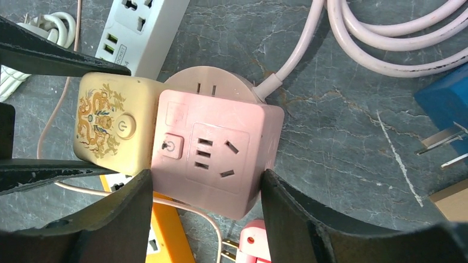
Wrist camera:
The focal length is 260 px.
If pixel rows were numbered from the bottom of the photo upward, which of the pink cube adapter @ column 217, row 151 or the pink folding plug @ column 253, row 255 would sit on a higher-numbered row?
(A) the pink folding plug
(B) the pink cube adapter
Answer:
(B)
After a quarter turn clockwise of the image, which of the blue plug @ column 445, row 108 or the pink cube adapter @ column 217, row 151 lies closer to the right edge?
(A) the pink cube adapter
(B) the blue plug
Answer:
(B)
First claim: the pink folding plug @ column 253, row 255 is not nearer the camera than the pink cube adapter @ column 217, row 151. Second claim: the pink cube adapter @ column 217, row 151 is not nearer the camera than the pink folding plug @ column 253, row 255. Which is accurate, the second claim or the first claim?
(A) the second claim
(B) the first claim
Answer:
(B)
In a sideways sweep starting at the far right edge of the camera view, does the gripper line up with the blue plug @ column 445, row 108 before or after its current spot?
(A) before
(B) after
Answer:
(A)
Sweeping across the picture rightward, which of the blue plug @ column 445, row 108 or the pink cube adapter @ column 217, row 151 gets touched first?
(A) the blue plug
(B) the pink cube adapter
Answer:
(B)
Compared with the pink folding plug @ column 253, row 255, does the blue plug @ column 445, row 108 have more room between it and the photo's top edge?
(A) yes
(B) no
Answer:
(B)
